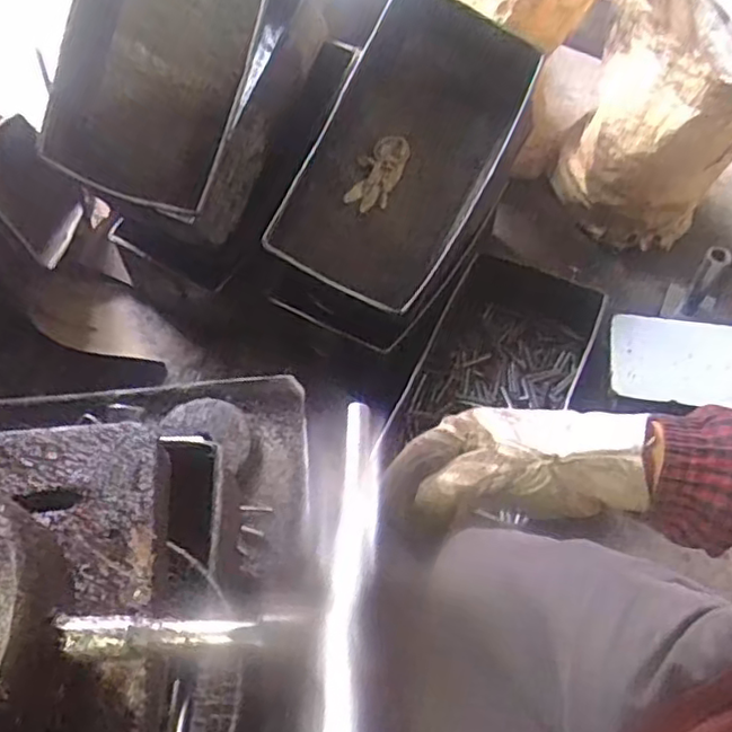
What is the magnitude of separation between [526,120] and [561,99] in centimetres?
55.0

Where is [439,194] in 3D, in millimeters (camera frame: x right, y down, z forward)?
(161, -375, 1564)

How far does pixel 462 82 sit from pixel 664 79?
1.314ft

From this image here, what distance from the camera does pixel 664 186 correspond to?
1608 millimetres

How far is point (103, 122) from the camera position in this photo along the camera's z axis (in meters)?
1.527

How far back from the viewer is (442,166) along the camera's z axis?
157.0 cm

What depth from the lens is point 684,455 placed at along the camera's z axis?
1.517 ft

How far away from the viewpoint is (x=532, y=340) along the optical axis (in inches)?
64.10

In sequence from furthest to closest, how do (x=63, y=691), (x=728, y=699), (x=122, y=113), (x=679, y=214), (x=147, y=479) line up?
(x=679, y=214) → (x=122, y=113) → (x=728, y=699) → (x=147, y=479) → (x=63, y=691)

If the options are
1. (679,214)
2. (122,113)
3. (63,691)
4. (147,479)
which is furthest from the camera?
(679,214)

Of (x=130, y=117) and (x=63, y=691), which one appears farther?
(x=130, y=117)

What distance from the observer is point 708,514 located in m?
0.463

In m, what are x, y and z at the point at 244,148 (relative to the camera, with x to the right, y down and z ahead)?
(-0.258, -0.461, 1.523)

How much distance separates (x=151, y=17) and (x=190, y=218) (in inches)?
17.70

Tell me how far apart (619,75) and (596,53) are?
95.2 cm

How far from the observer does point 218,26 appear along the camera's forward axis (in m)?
1.528

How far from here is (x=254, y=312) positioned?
160.8 cm

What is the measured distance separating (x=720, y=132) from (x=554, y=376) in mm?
591

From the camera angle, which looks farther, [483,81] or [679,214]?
[679,214]

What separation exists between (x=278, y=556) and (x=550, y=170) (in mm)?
1457

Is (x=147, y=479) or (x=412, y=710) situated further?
(x=412, y=710)

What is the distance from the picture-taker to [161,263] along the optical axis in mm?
1634

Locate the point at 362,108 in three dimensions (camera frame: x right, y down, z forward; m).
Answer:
(-0.007, -0.548, 1.528)
